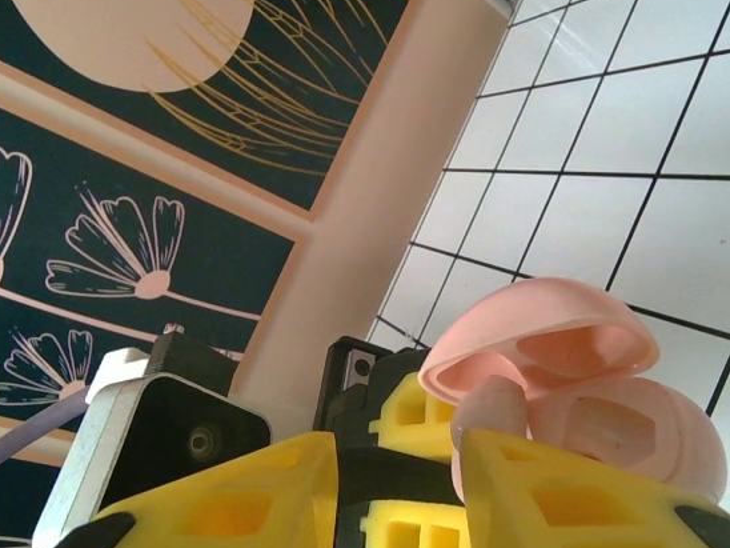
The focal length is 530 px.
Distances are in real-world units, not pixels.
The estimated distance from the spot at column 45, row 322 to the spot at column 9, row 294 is 4.5 centimetres.
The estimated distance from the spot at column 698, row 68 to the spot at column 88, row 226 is 60.3 centimetres.
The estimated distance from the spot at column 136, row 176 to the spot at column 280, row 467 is 59.2 centimetres.
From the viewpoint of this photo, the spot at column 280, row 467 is 7.7 centimetres away.
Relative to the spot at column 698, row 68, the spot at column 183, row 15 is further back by 20.5 centimetres.
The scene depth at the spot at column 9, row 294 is 57.3 centimetres.
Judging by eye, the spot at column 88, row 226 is 58.9 centimetres from the camera.
